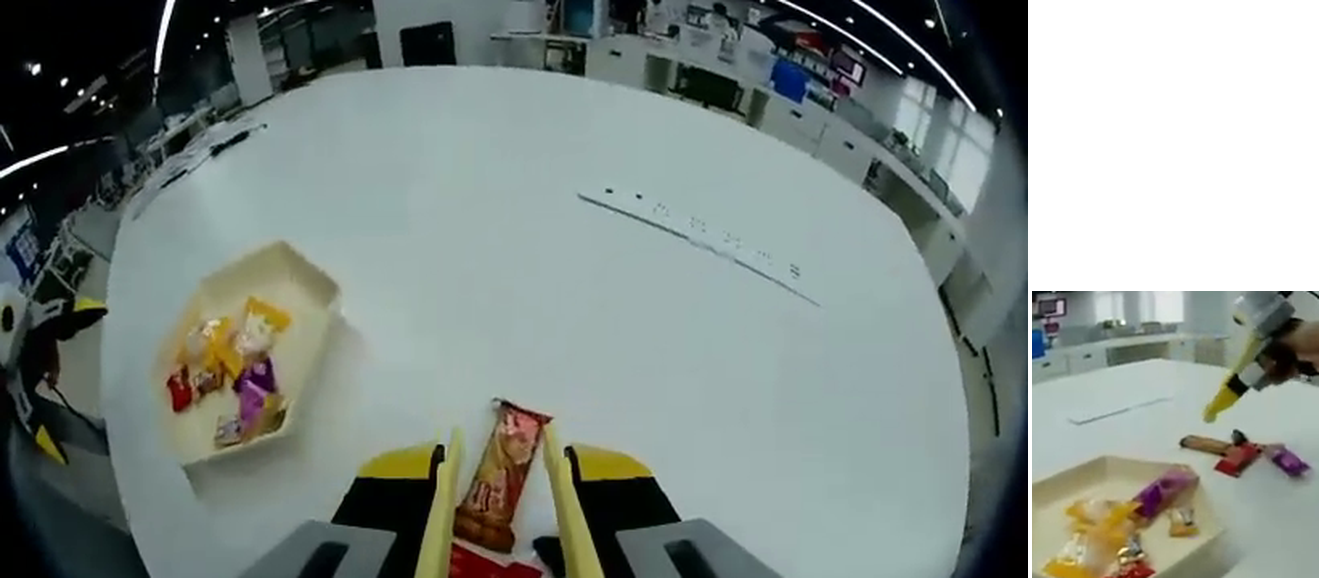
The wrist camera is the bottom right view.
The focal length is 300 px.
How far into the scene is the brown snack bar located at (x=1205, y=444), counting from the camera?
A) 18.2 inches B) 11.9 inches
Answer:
A) 18.2 inches
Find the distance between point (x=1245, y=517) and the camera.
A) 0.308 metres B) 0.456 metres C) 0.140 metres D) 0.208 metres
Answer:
A) 0.308 metres
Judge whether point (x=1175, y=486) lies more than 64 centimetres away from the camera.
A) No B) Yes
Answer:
A) No
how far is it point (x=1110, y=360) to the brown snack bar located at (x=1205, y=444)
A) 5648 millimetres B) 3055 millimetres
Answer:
B) 3055 millimetres
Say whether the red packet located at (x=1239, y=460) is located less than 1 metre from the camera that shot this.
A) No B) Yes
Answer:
B) Yes
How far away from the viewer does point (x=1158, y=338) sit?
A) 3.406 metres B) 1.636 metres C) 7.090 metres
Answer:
A) 3.406 metres
